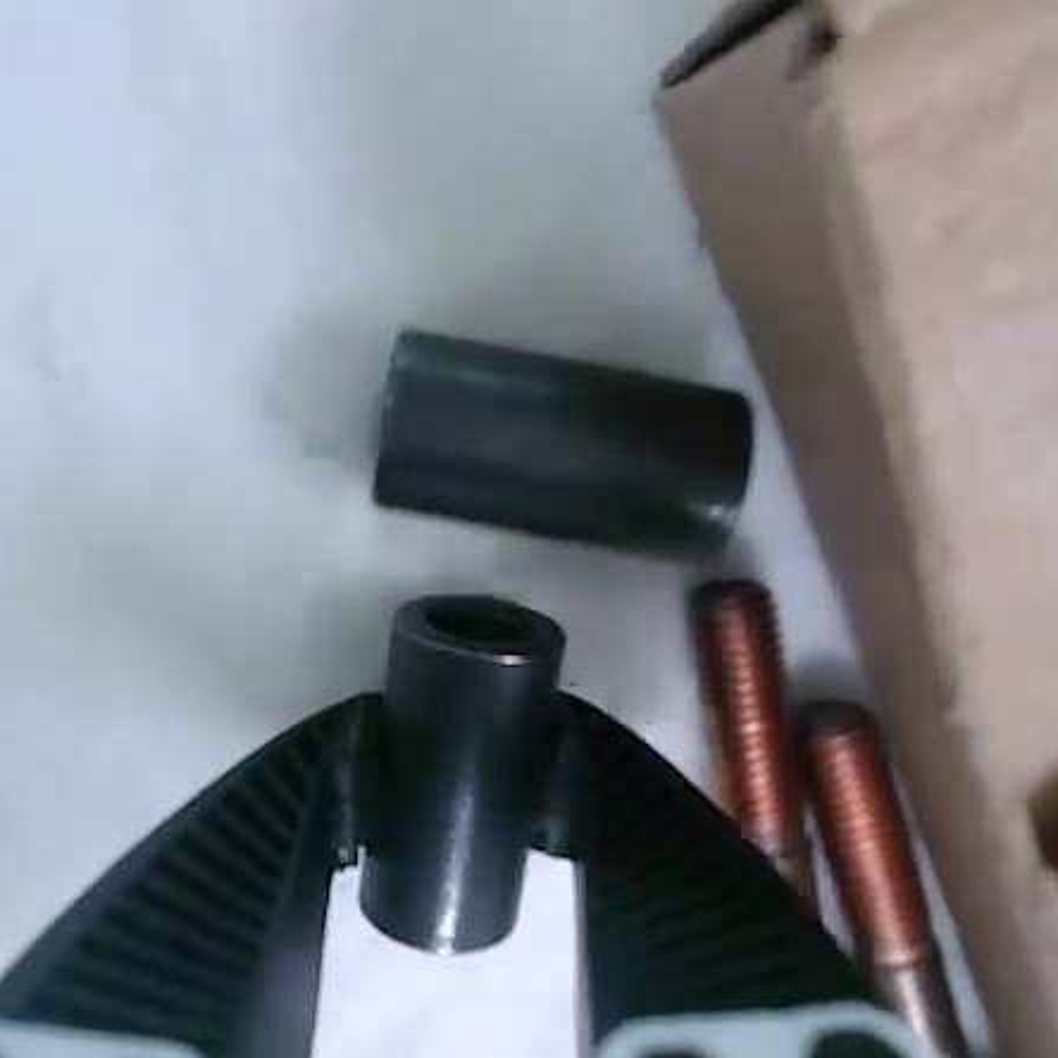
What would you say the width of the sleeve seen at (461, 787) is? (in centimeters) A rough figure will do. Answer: 2 cm.
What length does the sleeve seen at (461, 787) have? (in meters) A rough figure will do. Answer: 0.04 m.
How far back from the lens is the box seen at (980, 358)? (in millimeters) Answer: 129 mm.
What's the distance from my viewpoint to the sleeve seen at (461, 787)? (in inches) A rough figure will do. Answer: 5 in.
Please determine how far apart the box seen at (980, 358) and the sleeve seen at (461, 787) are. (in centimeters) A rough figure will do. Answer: 8 cm.
